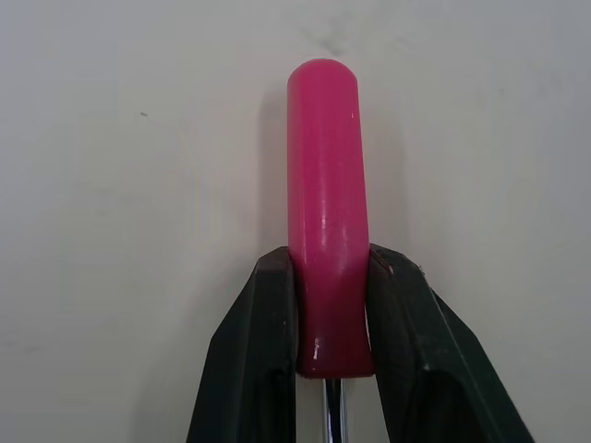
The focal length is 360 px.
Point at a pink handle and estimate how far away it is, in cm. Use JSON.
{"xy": [329, 239], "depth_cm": 8.7}
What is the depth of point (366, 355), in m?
0.080
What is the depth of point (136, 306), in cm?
9.6
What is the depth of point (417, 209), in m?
0.115
